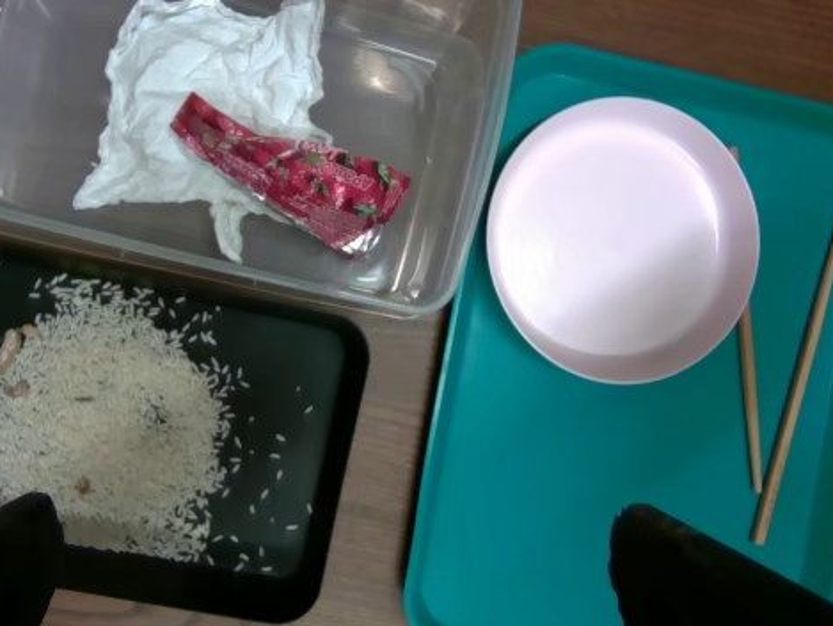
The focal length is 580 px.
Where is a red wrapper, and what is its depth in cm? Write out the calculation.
Position in the image: (293, 178)
Edge pixels: (175, 120), (387, 220)
Size in the image = sqrt((387 - 175)^2 + (220 - 120)^2) = 234 px
Real size ≈ 13.2 cm
Depth = focal length * real size / size in the image = 580 * 13.2 / 234 = 32.7 cm
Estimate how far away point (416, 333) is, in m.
0.39
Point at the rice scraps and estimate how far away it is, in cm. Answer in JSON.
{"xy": [89, 418], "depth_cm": 36.1}
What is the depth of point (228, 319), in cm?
37.0
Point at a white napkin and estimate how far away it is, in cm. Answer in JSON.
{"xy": [198, 84], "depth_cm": 33.2}
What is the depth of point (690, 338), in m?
0.39
